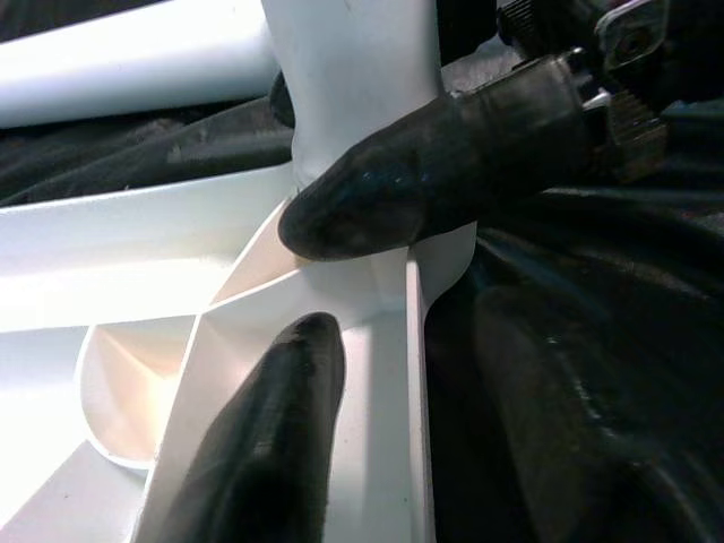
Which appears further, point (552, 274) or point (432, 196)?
point (552, 274)

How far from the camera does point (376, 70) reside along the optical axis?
4.03 inches

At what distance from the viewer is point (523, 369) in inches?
2.86

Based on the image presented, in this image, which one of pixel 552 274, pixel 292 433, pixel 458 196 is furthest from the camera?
pixel 552 274

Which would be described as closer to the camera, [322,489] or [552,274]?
[322,489]

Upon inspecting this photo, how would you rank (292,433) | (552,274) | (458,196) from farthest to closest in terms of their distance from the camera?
(552,274)
(458,196)
(292,433)

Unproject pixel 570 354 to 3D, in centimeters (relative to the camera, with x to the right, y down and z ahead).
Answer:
(3.0, 1.3, 6.9)

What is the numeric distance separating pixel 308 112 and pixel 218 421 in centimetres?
7.5

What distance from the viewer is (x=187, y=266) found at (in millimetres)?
178

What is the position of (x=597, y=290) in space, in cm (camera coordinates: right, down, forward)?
(6.7, 0.6, 13.3)

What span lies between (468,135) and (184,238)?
0.123 meters

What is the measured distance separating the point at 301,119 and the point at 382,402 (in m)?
0.076

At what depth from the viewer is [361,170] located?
0.321 ft

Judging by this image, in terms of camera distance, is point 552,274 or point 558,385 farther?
point 552,274

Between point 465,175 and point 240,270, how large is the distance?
0.072 metres

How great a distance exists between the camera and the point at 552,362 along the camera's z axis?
0.224 feet

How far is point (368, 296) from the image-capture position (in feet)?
0.456

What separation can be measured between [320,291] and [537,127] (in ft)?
0.236

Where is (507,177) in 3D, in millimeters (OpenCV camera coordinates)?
(28, -19, 93)

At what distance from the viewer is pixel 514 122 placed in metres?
0.089

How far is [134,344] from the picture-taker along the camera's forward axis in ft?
0.445

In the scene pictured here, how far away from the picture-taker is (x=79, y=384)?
11.7 cm

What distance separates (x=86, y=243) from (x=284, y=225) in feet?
0.362
